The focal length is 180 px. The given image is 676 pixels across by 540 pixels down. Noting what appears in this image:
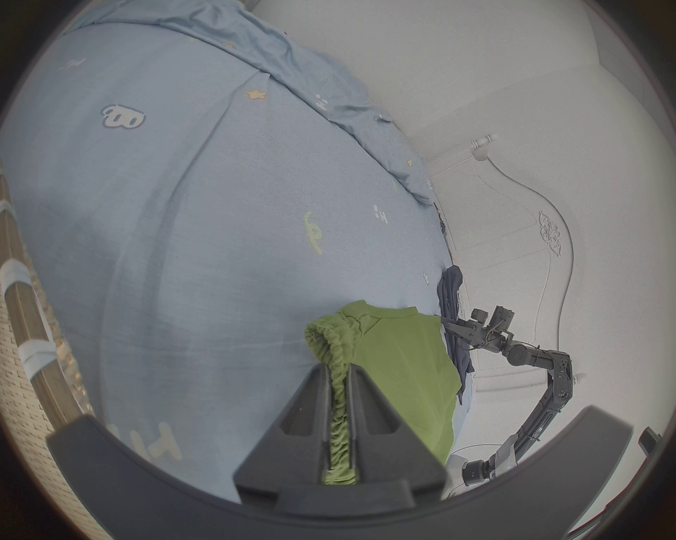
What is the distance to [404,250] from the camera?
39.4 centimetres

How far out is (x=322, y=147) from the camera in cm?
27.2

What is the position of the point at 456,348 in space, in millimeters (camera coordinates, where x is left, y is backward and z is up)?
(-373, -486, -244)

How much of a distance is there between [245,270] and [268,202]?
74mm

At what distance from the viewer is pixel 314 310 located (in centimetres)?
17.3

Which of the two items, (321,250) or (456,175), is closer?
(321,250)

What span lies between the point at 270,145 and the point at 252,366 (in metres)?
0.232

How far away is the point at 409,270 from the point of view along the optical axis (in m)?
0.384

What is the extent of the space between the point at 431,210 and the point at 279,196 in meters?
0.904

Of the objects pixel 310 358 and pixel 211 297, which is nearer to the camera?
pixel 211 297

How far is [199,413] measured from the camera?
0.079m

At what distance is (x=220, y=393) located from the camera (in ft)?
0.308

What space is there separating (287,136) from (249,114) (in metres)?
0.061

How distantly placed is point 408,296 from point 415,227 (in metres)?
0.281

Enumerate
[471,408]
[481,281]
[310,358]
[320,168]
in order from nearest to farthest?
1. [310,358]
2. [320,168]
3. [471,408]
4. [481,281]

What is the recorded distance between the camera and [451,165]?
96.2 centimetres

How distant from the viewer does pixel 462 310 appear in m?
0.790

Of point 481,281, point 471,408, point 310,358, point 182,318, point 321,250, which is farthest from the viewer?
point 481,281

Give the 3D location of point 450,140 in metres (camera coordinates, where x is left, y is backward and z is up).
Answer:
(-0.832, -1.032, 0.960)

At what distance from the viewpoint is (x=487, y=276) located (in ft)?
2.455

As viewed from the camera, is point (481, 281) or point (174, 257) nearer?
point (174, 257)

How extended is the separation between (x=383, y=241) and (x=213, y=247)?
0.908 ft

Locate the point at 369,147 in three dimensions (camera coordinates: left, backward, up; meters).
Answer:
(-0.086, -0.427, 0.329)
